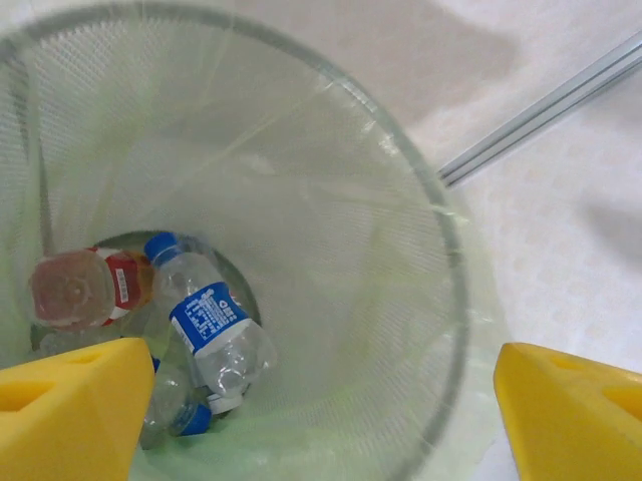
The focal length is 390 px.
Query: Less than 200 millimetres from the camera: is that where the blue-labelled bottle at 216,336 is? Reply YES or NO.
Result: NO.
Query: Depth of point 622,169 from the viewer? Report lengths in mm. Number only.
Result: 555
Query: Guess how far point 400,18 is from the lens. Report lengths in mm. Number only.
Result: 434
